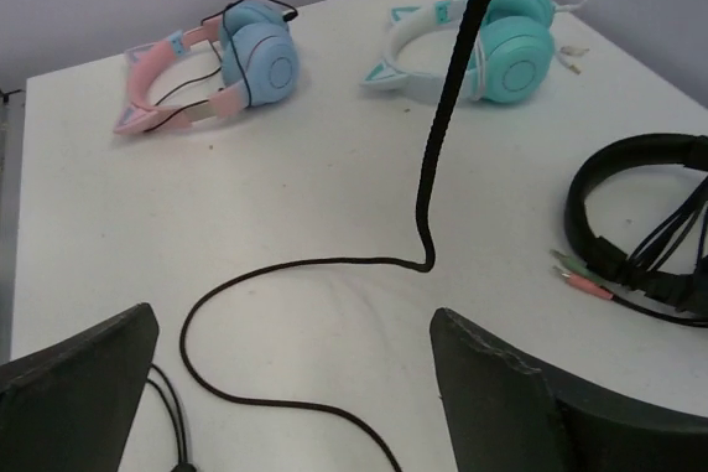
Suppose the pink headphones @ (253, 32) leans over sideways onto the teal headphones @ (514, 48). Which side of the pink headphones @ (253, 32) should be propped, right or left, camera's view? right
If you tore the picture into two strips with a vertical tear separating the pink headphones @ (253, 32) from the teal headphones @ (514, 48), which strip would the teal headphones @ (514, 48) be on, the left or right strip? right
